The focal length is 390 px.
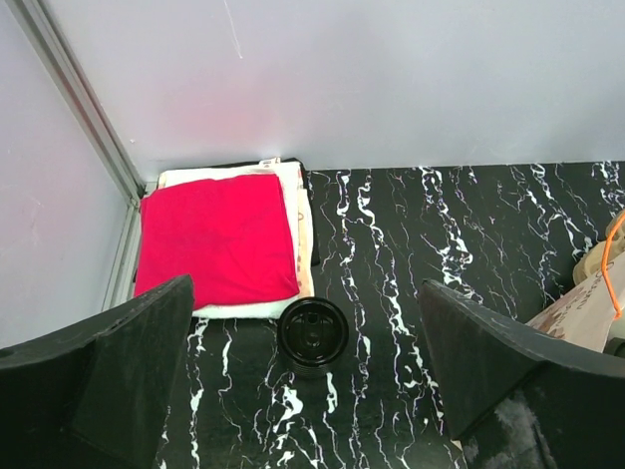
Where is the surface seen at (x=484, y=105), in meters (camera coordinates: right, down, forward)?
(0.283, -0.212, 0.637)

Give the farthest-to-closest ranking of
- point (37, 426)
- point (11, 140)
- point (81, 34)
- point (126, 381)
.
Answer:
point (81, 34) → point (11, 140) → point (126, 381) → point (37, 426)

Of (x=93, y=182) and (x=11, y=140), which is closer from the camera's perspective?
(x=11, y=140)

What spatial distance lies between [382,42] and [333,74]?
0.08 m

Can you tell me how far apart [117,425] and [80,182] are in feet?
1.88

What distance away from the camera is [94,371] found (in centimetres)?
8.0

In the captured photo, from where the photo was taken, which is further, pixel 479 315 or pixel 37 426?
pixel 479 315

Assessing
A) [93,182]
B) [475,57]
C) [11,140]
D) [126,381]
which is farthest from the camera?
[93,182]

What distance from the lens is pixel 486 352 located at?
3.68 inches

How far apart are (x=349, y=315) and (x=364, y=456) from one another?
0.18 metres

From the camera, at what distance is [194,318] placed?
568mm

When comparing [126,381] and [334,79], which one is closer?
[126,381]

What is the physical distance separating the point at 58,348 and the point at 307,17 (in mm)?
523

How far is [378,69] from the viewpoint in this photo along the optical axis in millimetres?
570

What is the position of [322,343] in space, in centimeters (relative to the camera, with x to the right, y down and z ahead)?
(1.3, 13.9, 49.1)

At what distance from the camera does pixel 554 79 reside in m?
0.60

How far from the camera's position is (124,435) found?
9.3 centimetres

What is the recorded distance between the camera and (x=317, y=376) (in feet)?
1.68

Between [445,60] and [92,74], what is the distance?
50.5 cm

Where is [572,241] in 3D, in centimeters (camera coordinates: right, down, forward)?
(44.2, 1.3, 65.3)

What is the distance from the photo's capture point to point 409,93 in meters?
0.61

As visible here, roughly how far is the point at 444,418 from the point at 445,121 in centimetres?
46.3

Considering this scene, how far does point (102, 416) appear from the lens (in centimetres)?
8.4
